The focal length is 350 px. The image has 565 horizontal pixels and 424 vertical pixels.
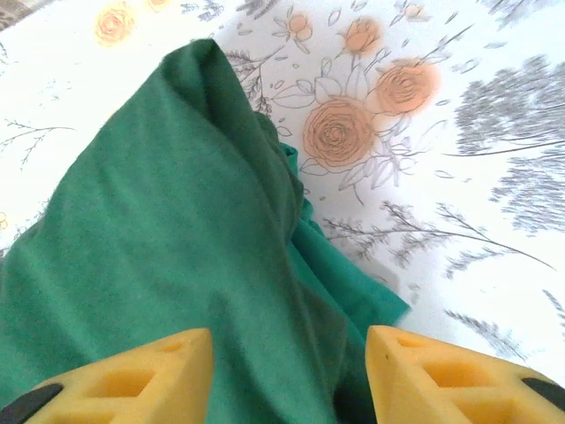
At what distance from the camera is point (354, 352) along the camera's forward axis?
151 mm

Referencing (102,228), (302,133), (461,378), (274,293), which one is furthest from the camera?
(302,133)

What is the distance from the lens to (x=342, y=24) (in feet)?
0.637

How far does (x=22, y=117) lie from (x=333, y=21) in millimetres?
237

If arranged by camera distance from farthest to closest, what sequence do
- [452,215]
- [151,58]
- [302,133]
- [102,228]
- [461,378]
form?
[151,58] → [302,133] → [452,215] → [102,228] → [461,378]

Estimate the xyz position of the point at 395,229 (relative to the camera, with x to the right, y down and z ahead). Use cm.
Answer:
(5.7, 0.9, 17.8)

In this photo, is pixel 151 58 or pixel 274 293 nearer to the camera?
pixel 274 293

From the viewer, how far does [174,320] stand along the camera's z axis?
13.4 centimetres

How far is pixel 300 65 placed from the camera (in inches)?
7.84

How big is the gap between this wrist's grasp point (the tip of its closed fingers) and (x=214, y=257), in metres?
0.044

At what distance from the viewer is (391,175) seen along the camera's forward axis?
18.1 cm

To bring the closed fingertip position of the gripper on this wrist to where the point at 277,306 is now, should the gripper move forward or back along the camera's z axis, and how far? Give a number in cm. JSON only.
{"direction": "forward", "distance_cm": 2.7}

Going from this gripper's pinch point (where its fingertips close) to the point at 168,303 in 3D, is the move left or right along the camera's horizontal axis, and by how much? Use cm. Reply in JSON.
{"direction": "left", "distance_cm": 4.7}

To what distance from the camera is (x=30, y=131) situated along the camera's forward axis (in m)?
0.254

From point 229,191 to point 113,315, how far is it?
0.254 feet

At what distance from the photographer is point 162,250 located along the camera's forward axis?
5.19 inches

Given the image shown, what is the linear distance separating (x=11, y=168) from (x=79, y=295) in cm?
17.4

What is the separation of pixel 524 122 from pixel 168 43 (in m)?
0.214

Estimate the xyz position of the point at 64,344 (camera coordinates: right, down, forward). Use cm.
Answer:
(-9.9, 6.0, 15.2)

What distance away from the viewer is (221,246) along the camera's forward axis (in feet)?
0.402

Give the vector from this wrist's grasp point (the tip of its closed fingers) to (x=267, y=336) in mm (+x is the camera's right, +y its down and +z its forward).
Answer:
(-7, 8, 27)

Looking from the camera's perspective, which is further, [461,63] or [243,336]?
[461,63]

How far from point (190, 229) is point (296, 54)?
0.427ft

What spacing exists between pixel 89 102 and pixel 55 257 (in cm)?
13.7

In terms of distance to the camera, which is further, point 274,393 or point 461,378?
point 274,393

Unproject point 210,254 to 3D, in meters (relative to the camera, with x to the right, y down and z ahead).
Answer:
(-0.027, 0.015, 0.124)

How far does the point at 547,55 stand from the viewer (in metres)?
0.164
